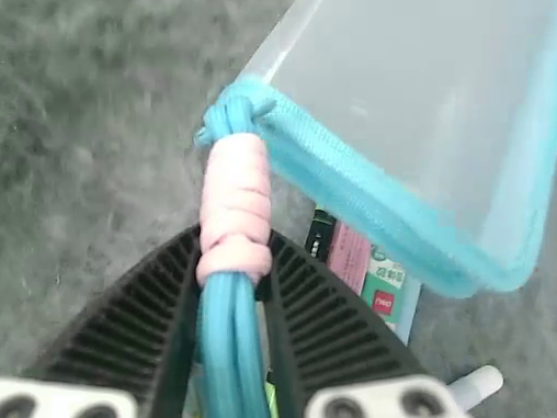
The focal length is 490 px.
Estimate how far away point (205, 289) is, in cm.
10.6
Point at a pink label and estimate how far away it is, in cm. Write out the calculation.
Location: (351, 250)
Endpoints: (330, 253), (367, 262)
Size in the image = sqrt((367 - 330)**2 + (262 - 253)**2) = 38 px
Real size ~ 1.7 cm
Distance from the camera = focal length * real size / size in the image = 490 * 1.7 / 38 = 21.9 cm
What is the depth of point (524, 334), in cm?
24.0
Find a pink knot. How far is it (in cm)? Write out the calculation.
Location: (236, 206)
Endpoints: (201, 209), (270, 208)
Size in the image = sqrt((270 - 201)**2 + (209 - 208)**2) = 69 px
Real size ~ 1.7 cm
Distance from the camera = focal length * real size / size in the image = 490 * 1.7 / 69 = 12.1 cm
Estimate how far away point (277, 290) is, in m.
0.103
